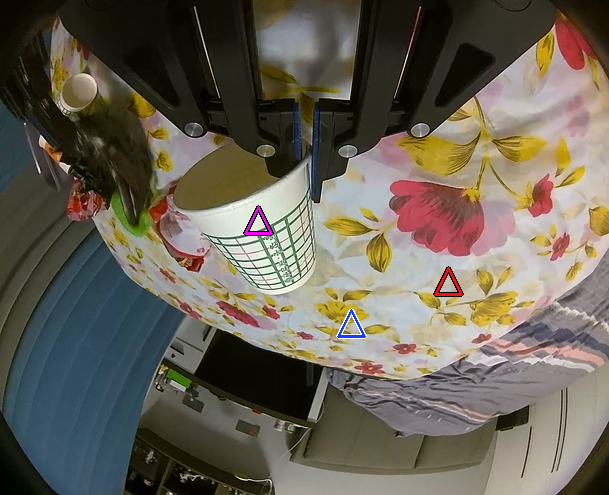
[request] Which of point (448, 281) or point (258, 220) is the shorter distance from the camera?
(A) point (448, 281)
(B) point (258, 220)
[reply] B
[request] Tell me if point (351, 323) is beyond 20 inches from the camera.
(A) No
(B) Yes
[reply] A
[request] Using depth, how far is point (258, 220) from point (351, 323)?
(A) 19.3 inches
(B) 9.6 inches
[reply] B
